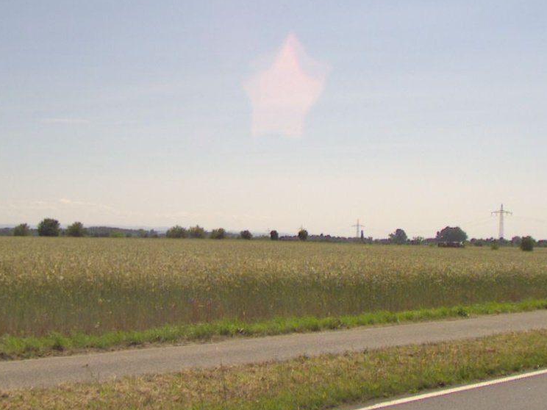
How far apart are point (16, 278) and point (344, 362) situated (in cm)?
607

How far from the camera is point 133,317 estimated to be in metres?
14.1

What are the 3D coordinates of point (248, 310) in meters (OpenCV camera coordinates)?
(-0.59, 2.27, 16.29)

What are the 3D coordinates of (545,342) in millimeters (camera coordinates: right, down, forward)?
(4480, 2224, 12918)

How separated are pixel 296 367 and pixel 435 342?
4251 millimetres

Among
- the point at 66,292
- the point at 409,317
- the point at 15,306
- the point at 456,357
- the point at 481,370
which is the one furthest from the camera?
the point at 409,317

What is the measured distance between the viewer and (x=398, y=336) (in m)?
14.8

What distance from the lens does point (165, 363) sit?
33.6ft

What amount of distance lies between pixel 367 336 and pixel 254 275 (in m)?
3.73

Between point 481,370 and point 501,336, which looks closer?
point 481,370

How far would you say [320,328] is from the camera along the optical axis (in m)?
15.4

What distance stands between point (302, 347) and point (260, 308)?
415cm

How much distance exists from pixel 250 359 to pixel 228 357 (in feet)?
1.25

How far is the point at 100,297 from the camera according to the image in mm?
13743

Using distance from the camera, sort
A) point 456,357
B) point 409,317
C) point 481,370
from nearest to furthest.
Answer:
point 481,370, point 456,357, point 409,317

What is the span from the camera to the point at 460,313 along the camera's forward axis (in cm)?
1980

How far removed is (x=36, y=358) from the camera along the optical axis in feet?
34.5

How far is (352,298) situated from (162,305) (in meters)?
6.22

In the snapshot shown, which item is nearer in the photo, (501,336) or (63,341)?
(63,341)

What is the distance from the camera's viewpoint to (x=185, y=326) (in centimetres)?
1383

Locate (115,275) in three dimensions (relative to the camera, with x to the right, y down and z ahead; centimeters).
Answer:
(-317, 136, 1434)

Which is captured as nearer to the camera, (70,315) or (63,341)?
(63,341)

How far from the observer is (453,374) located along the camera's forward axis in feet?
31.8
